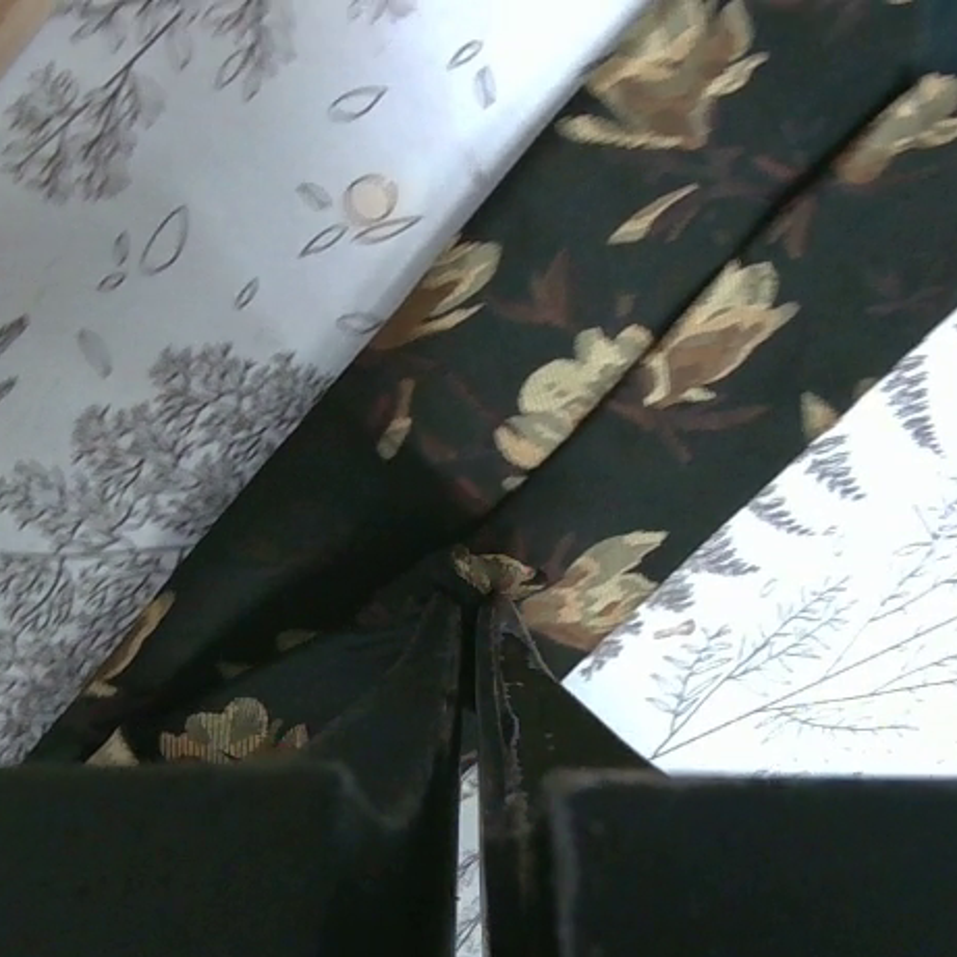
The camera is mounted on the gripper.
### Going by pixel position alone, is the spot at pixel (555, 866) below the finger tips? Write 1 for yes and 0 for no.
1

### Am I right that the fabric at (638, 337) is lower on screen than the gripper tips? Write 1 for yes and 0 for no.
0

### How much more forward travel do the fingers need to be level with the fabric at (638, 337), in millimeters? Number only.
39

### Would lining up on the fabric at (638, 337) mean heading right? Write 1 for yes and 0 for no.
1

